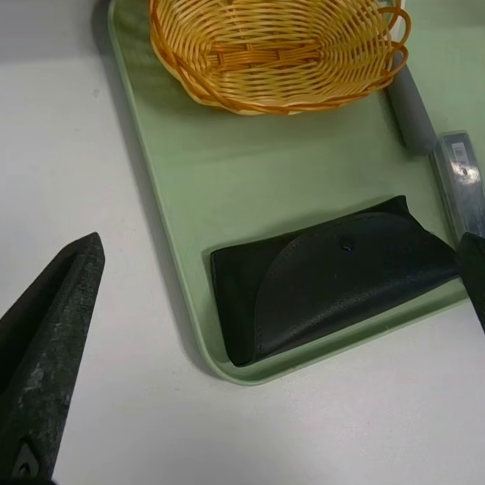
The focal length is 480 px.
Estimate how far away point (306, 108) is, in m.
0.289
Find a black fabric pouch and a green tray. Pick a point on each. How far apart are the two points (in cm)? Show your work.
Black fabric pouch: at (309, 281), depth ≈ 28.4 cm
Green tray: at (259, 176), depth ≈ 32.2 cm
Offset across the image ≈ 7.4 cm
Depth offset = 32.2 − 28.4 = 3.8 cm
Straight-line distance = √(offset across the image² + depth offset²) = √(7.4² + 3.8²) = 8.3 cm
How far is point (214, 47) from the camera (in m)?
0.302
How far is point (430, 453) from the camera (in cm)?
34.4
